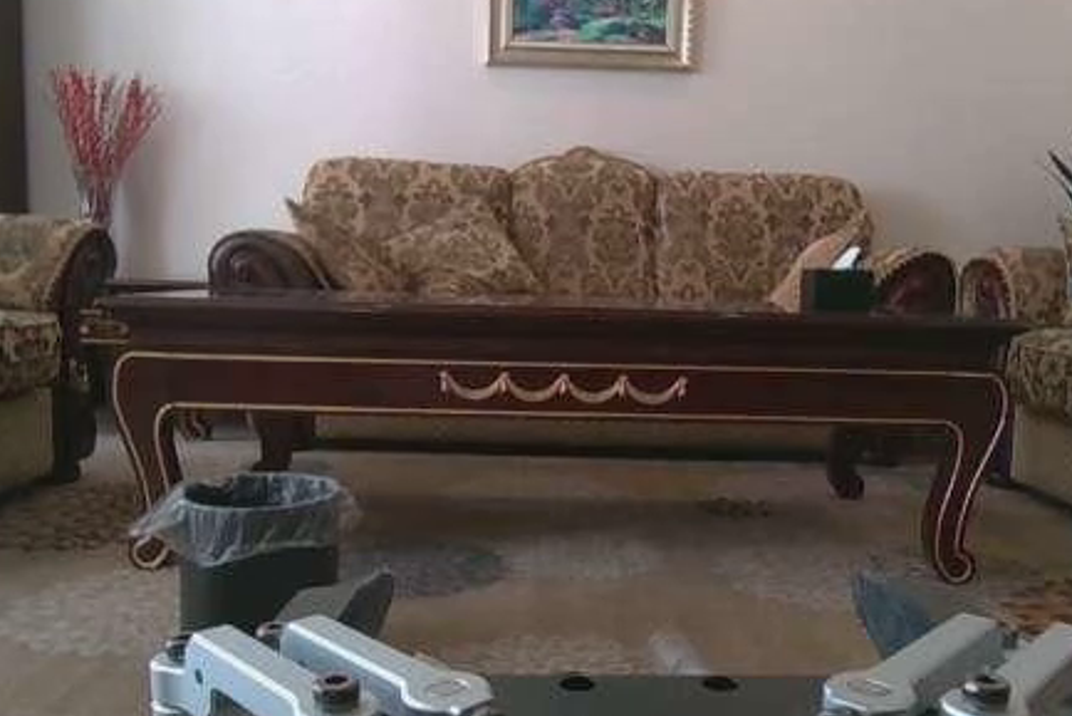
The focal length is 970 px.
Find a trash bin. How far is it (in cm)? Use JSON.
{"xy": [256, 536], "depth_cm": 126.1}
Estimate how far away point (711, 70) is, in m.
3.770
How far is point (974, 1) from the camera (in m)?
3.755
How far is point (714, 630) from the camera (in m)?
1.577
